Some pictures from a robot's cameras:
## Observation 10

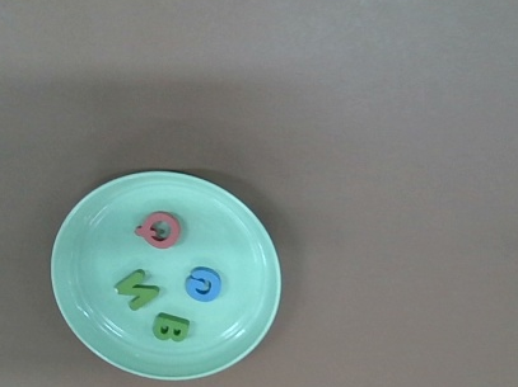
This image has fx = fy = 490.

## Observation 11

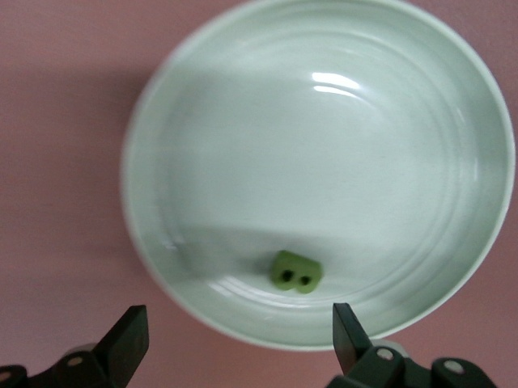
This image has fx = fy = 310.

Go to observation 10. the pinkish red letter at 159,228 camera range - 432 millimetres
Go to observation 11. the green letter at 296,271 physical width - 32 millimetres
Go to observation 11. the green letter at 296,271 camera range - 197 millimetres
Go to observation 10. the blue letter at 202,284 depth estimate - 445 millimetres
